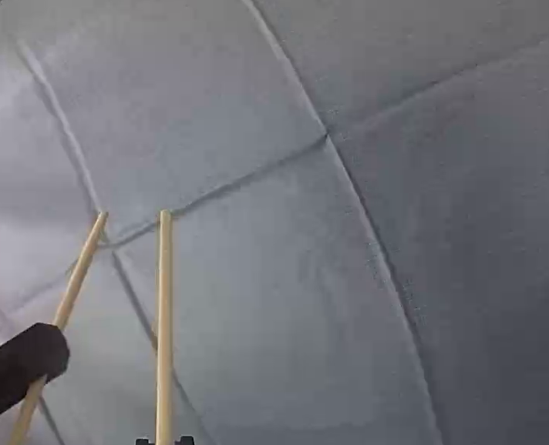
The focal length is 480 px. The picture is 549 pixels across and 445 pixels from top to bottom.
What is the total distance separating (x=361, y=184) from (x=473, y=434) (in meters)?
0.199

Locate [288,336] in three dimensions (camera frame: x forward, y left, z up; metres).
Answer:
(0.351, -0.012, -0.085)

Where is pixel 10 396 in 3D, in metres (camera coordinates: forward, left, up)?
(0.141, 0.093, -0.060)

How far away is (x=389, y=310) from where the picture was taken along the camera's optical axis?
32.3cm

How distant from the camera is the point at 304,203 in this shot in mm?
336

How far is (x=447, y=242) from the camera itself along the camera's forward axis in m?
0.306

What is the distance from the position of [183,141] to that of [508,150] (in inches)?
9.24

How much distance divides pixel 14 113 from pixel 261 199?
0.878 ft

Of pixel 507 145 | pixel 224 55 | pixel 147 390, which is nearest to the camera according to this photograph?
pixel 507 145

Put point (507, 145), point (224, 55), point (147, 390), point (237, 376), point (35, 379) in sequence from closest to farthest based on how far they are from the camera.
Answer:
point (35, 379) → point (507, 145) → point (224, 55) → point (237, 376) → point (147, 390)

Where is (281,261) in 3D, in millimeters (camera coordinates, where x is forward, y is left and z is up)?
(346, -5, -28)

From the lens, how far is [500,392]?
0.990 feet

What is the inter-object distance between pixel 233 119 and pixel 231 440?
26.6 cm

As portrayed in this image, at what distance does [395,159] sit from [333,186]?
4.8 centimetres

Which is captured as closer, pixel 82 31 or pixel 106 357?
pixel 82 31

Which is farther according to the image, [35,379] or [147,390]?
[147,390]

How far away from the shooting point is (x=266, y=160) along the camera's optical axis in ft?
1.118

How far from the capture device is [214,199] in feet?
1.172

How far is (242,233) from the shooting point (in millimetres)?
353

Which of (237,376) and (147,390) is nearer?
(237,376)

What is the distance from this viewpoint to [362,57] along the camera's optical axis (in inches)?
12.23

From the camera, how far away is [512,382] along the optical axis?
0.979 ft

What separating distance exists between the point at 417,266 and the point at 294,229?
9.0cm
